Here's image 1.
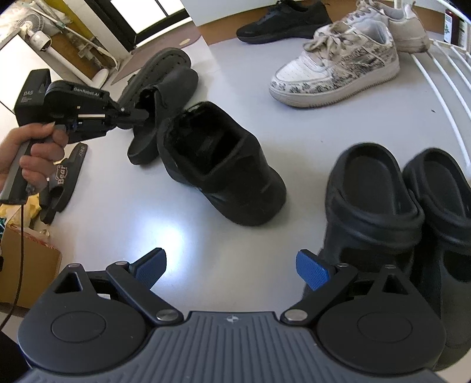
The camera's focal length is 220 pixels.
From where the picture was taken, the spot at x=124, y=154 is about 49cm away.
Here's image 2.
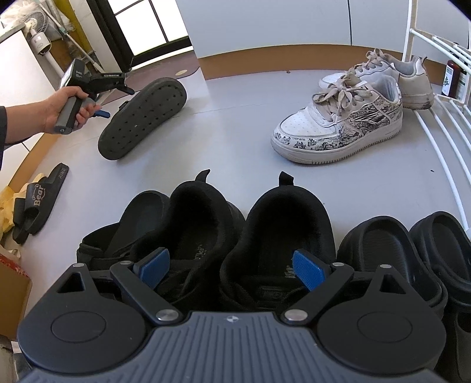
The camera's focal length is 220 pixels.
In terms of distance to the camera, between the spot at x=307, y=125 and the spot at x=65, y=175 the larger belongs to the spot at x=65, y=175.
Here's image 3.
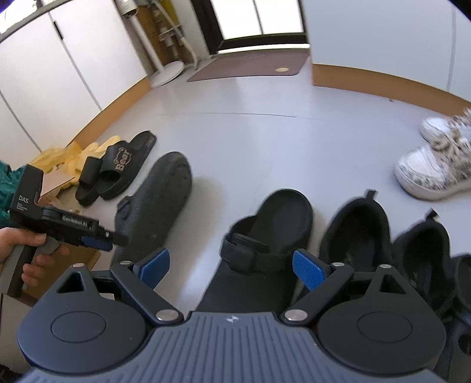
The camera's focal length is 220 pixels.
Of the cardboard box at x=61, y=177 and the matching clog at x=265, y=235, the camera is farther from the cardboard box.
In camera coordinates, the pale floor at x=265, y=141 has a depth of 50cm.
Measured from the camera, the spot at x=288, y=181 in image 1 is 30cm away.
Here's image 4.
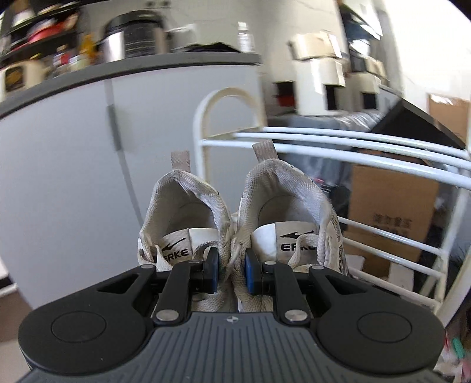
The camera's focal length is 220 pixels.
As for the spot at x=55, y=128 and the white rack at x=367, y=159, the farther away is the spot at x=55, y=128.
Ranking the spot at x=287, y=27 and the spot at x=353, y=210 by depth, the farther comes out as the spot at x=287, y=27.
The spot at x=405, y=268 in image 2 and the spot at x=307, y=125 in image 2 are 25cm apart.
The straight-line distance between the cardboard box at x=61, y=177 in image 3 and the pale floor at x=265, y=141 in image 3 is 49cm.
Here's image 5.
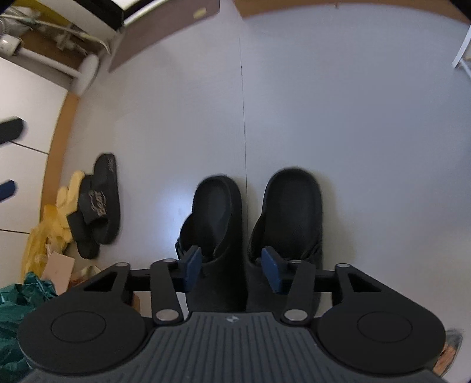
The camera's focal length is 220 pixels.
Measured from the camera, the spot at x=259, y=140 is 43cm away.
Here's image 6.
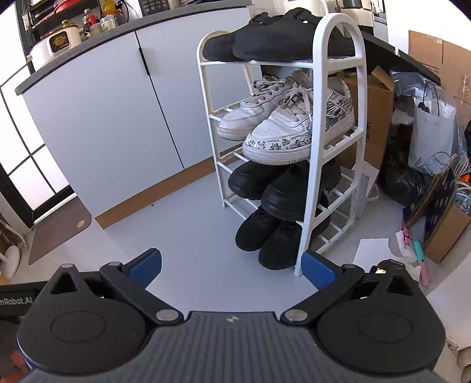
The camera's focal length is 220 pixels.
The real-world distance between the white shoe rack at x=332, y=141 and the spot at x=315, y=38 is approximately 22cm.
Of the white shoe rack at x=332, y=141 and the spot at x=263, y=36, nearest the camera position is the spot at x=263, y=36.
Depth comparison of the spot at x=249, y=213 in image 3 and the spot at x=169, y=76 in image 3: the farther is the spot at x=169, y=76 in image 3.
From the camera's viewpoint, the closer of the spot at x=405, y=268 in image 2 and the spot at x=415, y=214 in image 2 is the spot at x=405, y=268 in image 2.
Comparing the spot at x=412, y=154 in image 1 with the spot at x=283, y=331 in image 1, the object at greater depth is the spot at x=412, y=154 in image 1.
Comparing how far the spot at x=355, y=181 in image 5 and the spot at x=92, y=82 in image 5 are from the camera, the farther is the spot at x=92, y=82 in image 5.
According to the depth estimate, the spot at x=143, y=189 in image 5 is 54cm from the camera.
